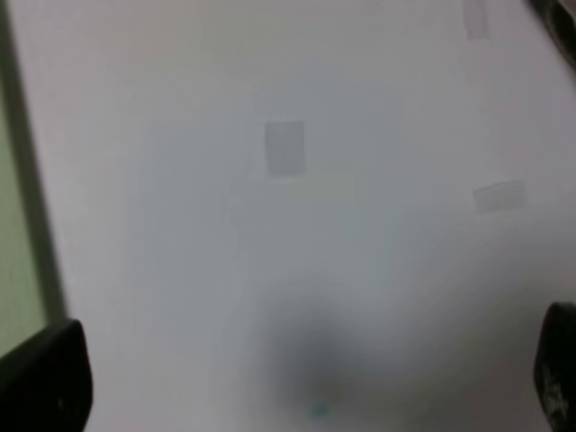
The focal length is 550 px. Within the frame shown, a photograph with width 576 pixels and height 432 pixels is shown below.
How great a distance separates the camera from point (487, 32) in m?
0.304

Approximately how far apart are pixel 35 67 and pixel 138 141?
6.0 centimetres

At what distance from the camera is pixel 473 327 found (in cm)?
28.8

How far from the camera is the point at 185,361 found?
26.6 centimetres

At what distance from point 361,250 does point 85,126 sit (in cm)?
15.1

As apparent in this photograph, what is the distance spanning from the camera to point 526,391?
289mm

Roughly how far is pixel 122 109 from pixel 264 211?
86 millimetres

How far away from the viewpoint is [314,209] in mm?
281

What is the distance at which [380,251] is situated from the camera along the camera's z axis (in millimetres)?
285

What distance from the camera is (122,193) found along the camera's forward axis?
269mm

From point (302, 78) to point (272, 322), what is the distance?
127 mm

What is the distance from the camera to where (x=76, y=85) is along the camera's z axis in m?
0.271

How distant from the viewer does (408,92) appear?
295 millimetres

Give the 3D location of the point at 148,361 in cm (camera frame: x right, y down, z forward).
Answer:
(-6.6, 7.1, 26.3)

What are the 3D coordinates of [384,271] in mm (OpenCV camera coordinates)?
(51, 30, 284)

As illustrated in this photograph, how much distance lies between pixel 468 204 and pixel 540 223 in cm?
4.2

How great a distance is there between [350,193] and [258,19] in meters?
0.103

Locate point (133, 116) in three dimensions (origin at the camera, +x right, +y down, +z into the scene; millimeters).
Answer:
(-76, -48, 273)
